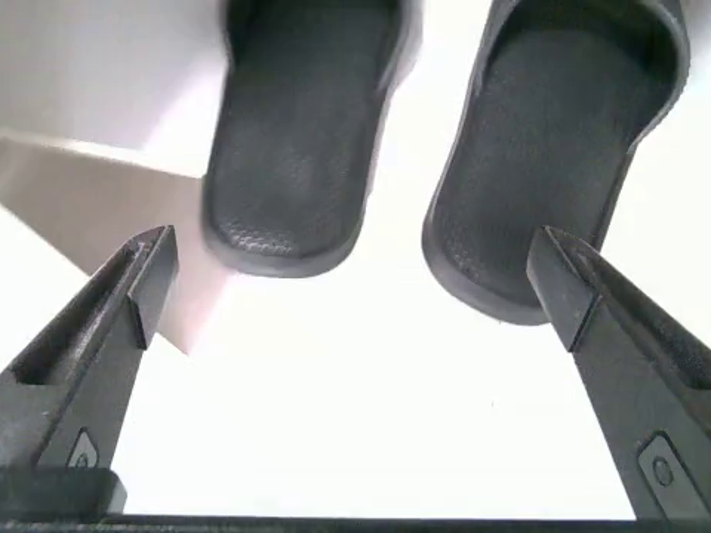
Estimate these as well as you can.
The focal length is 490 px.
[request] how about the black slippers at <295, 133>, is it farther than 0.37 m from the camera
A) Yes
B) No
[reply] B
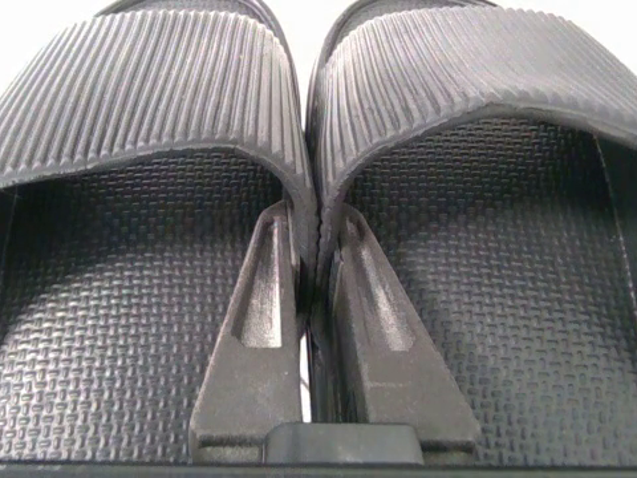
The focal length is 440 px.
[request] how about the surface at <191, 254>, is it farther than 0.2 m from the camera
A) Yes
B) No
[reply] B
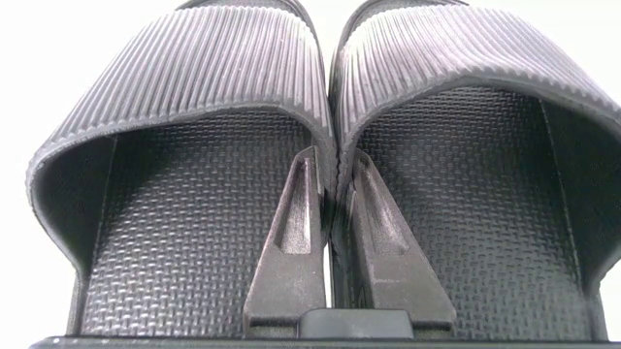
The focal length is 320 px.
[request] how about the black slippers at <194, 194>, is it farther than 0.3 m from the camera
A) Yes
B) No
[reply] B
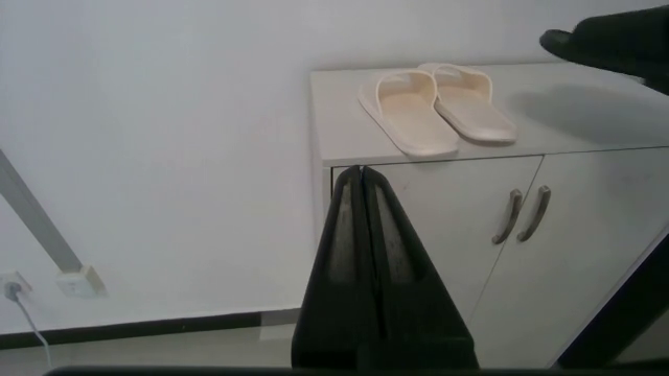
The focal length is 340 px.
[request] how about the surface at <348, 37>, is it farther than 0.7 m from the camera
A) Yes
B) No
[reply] B
